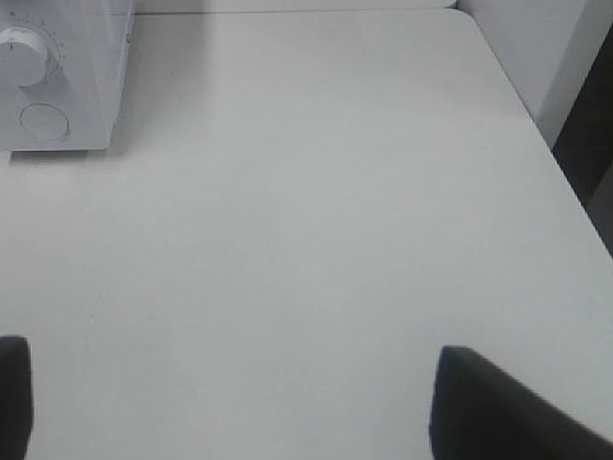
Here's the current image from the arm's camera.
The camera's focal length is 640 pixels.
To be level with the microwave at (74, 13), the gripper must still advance 355 mm.
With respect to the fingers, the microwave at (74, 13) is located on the left.
